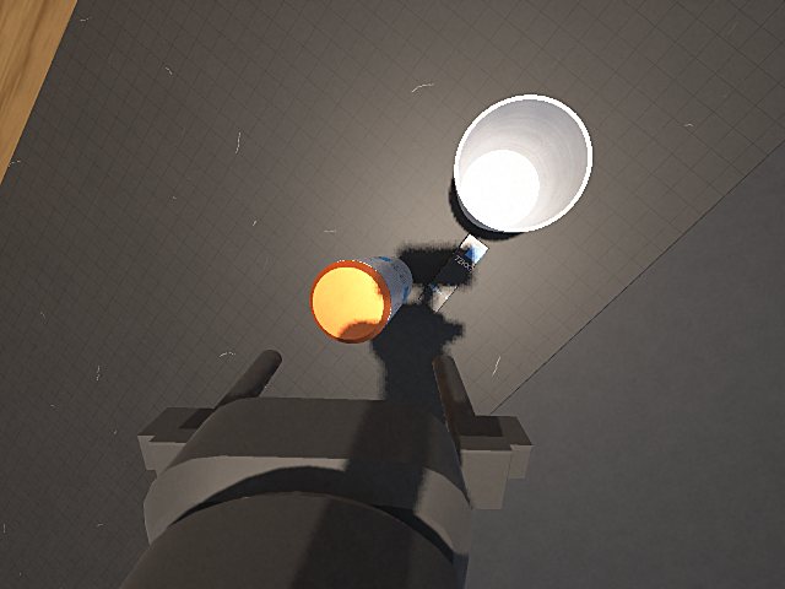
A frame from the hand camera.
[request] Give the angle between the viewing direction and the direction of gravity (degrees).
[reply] 13°.
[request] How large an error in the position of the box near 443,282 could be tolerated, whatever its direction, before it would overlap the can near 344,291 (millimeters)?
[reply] 10 mm.
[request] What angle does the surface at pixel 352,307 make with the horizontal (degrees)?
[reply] 0°.
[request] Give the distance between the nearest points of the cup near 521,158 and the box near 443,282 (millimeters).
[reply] 9 mm.
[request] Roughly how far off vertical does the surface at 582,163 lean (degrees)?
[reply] 3°.
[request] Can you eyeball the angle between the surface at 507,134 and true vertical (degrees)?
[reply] 5°.
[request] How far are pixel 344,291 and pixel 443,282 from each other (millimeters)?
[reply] 125 mm.
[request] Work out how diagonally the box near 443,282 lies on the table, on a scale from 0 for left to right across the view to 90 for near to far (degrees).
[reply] 53°.
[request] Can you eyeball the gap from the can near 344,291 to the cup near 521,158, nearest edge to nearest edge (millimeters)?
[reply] 68 mm.
